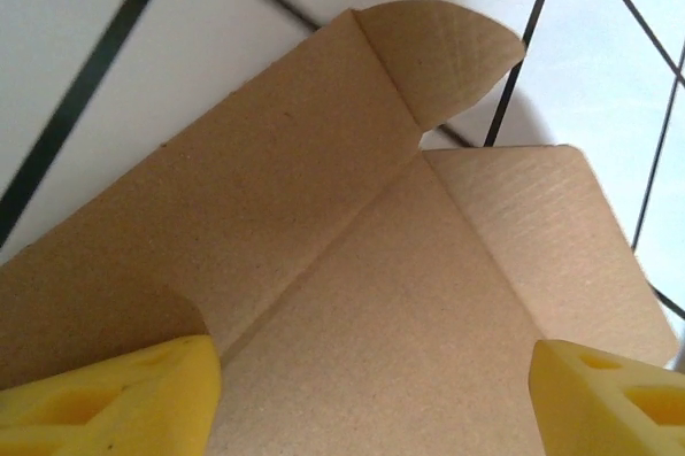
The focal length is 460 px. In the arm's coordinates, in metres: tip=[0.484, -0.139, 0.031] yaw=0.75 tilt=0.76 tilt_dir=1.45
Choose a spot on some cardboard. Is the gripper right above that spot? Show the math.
Cardboard: pixel (376, 281)
Going straight down, the gripper lands at: (328, 338)
Offset right in the image ≈ 0.014 m
Offset up in the image ≈ 0.013 m
Image right, in the arm's axes = (cos(yaw), sin(yaw)) = (cos(0.75), sin(0.75)) = (0.732, 0.682)
Image up, in the arm's axes = (-sin(yaw), cos(yaw)) = (-0.682, 0.732)
Move = offset right · image right + offset up · image up = 0.014 · (0.732, 0.682) + 0.013 · (-0.682, 0.732) = (0.001, 0.019) m
Goal = tip + move = (0.484, -0.139) + (0.001, 0.019) = (0.485, -0.120) m
Length of the move = √(0.001² + 0.019²) = 0.019 m
Lined up (within 0.02 m)? 0.019 < 0.02, so yes
